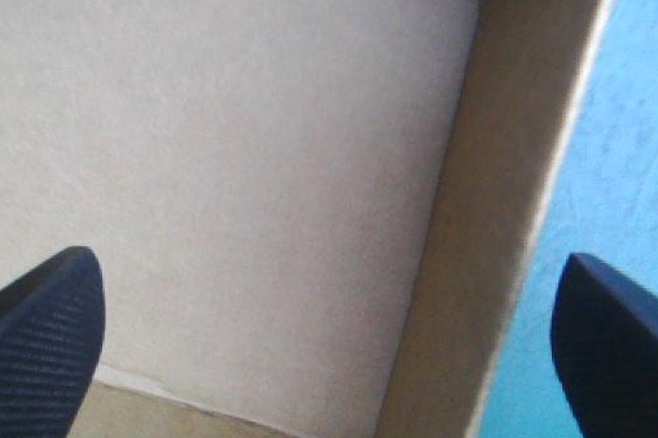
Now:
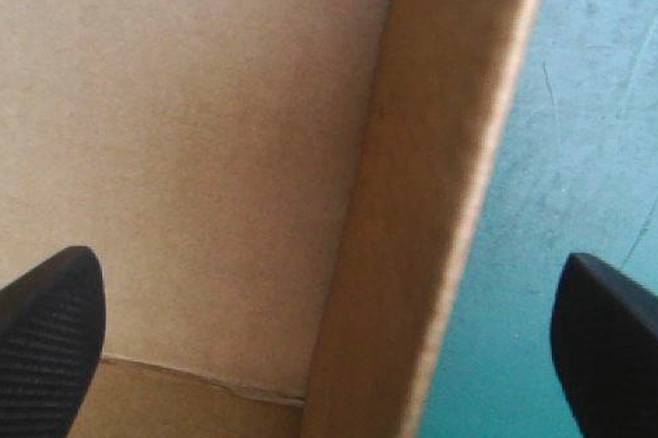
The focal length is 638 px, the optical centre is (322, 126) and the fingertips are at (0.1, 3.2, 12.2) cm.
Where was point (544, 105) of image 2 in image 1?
[569, 222]
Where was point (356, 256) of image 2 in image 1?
[423, 329]
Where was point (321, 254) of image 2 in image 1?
[389, 332]
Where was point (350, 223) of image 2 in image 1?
[415, 306]
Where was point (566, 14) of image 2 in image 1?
[586, 151]
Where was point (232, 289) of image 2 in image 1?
[315, 358]
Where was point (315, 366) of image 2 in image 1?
[381, 427]
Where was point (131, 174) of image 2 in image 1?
[243, 257]
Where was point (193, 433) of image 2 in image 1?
out of view
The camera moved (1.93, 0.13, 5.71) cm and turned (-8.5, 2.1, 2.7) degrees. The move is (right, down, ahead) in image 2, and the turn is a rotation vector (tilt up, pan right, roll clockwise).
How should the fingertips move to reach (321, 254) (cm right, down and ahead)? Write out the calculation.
Match in image 1: (389, 332)
Lens distortion: small
Without the rotation = (389, 332) rotated by (8.5, -2.1, -2.7) degrees = (371, 228)
Parallax in x = 371 - 321 = 50 px
Pixels from centre = 371 - 322 = 49 px
Depth = (focal length * move right - pixels from centre * move ahead) / parallax = (638 * 1.93 - 49 * 5.71) / 50 = (1231.34 - 279.79) / 50 = 951.55 / 50 = 19.0 cm
Right of the camera = (x - centre x) * depth / focal length = (321 - 322) * 19.0 / 638 = 0.0 cm
Down from the camera = (y - centre y) * depth / focal length = (254 - 126) * 19.0 / 638 = 3.8 cm
From the fingertips = (right, down, depth) - fingertips = (0.0, 3.8, 19.0) - (0.1, 3.2, 12.2) = (-0.1, 0.6, 6.8) cm
Between the fingers? no
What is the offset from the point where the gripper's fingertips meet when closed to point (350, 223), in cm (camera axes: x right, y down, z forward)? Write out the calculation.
Match in image 1: (415, 306)
Lens distortion: small
Without the rotation = (415, 306) rotated by (8.5, -2.1, -2.7) degrees = (395, 203)
Parallax in x = 395 - 350 = 45 px
Pixels from centre = 395 - 322 = 73 px
Depth = (focal length * move right - pixels from centre * move ahead) / parallax = (638 * 1.93 - 73 * 5.71) / 45 = (1231.34 - 416.83) / 45 = 814.51 / 45 = 18.1 cm
Right of the camera = (x - centre x) * depth / focal length = (350 - 322) * 18.1 / 638 = 0.8 cm
Down from the camera = (y - centre y) * depth / focal length = (223 - 126) * 18.1 / 638 = 2.8 cm
From the fingertips = (right, down, depth) - fingertips = (0.8, 2.8, 18.1) - (0.1, 3.2, 12.2) = (0.7, -0.4, 5.9) cm
Between the fingers? no
